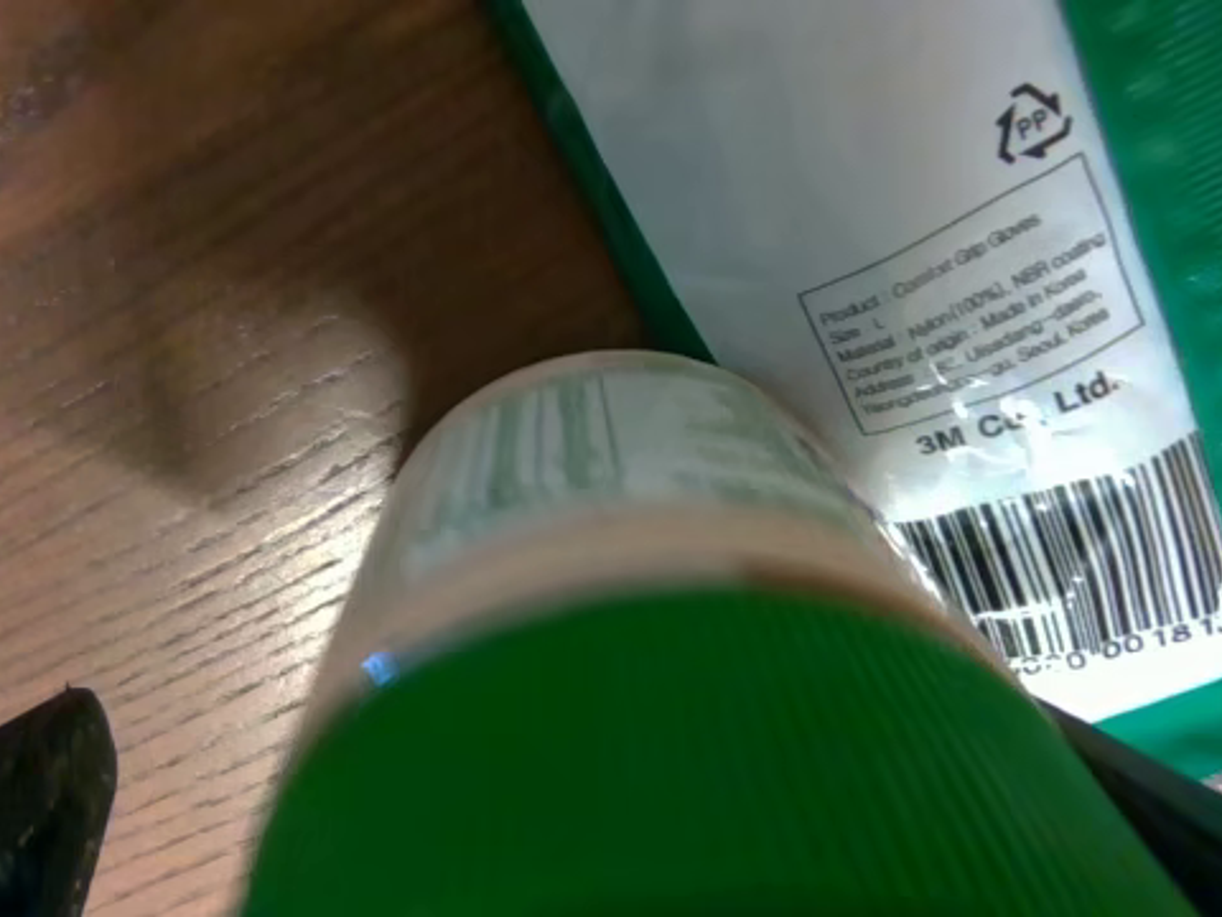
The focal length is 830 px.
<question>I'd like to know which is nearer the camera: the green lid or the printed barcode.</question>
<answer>green lid</answer>
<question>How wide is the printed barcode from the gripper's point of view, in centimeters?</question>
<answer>3.6</answer>
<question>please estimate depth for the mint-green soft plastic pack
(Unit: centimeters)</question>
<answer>9.8</answer>
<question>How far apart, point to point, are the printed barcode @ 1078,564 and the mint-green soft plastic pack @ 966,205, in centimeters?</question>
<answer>5.4</answer>
